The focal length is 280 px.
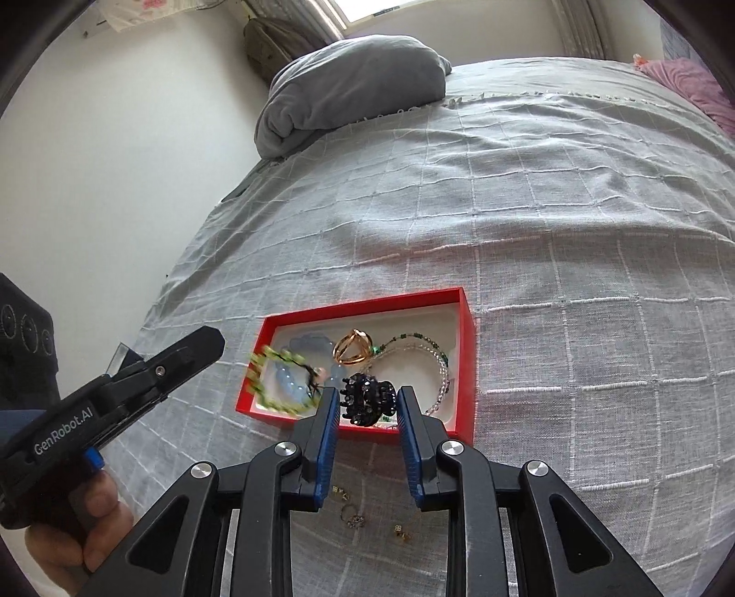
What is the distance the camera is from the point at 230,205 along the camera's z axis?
73.9 cm

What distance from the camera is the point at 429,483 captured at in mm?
69

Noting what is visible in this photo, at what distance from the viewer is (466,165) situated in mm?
330

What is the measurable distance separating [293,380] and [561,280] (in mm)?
235

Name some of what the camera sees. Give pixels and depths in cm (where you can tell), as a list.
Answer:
- clear bead bracelet (433, 363)
- rolled grey duvet (348, 95): 53.8 cm
- gold ring (352, 347)
- green bead bracelet (274, 379)
- red box (466, 318): 16.9 cm

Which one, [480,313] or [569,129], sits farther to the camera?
[569,129]

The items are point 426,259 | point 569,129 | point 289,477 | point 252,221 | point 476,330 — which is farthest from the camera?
point 252,221

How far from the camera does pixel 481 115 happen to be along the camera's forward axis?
413 millimetres

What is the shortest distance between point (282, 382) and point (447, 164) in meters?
0.355

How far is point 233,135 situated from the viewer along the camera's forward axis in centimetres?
139.7

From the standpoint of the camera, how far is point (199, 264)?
0.558m

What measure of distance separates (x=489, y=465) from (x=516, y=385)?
127 millimetres

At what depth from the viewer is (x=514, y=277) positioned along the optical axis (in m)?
0.220

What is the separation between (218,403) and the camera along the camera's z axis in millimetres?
308

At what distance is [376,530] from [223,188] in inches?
71.17

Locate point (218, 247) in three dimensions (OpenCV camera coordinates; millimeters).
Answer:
(-336, -169, 554)

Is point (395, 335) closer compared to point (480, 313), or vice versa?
point (395, 335)

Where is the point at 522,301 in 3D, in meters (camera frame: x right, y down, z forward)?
(0.124, -0.018, 0.205)
